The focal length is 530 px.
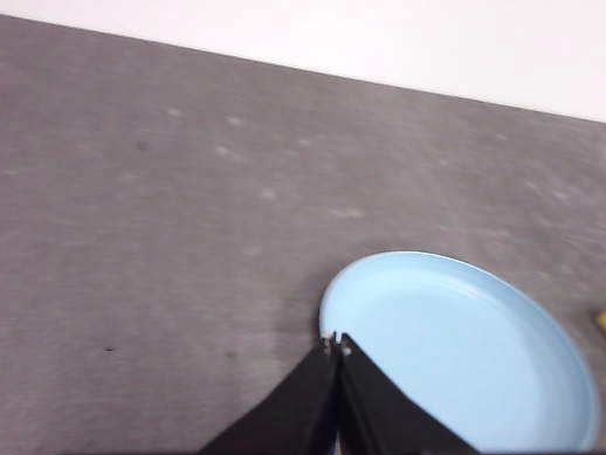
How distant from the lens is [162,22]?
0.726 meters

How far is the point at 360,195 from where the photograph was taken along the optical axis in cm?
55.1

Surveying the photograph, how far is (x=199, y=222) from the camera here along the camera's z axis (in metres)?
0.454

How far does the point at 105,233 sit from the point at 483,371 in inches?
11.97

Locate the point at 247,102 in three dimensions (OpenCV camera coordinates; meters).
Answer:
(-0.068, -0.153, 0.663)

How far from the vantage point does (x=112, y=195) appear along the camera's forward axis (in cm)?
45.6

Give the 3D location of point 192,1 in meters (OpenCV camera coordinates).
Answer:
(-0.143, -0.293, 0.714)

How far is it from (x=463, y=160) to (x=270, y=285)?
1.236 feet

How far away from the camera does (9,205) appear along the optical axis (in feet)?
1.372

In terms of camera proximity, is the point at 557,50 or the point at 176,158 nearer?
the point at 176,158

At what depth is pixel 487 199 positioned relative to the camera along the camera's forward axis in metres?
0.612

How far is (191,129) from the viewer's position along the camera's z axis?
0.577m

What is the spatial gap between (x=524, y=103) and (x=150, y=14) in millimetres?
602

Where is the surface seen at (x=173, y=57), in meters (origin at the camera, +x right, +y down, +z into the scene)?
(-0.167, -0.221, 0.714)

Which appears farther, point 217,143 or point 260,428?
point 217,143

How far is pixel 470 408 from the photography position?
1.167 ft

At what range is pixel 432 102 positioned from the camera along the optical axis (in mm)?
817

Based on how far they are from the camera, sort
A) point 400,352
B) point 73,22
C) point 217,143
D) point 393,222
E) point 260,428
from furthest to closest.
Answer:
point 73,22 → point 217,143 → point 393,222 → point 400,352 → point 260,428

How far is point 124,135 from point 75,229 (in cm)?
15.5

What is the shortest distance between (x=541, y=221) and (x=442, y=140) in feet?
0.589

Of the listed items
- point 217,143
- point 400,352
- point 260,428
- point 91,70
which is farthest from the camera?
point 91,70

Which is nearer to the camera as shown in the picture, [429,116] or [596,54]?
[429,116]

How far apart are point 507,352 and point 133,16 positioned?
0.614 metres
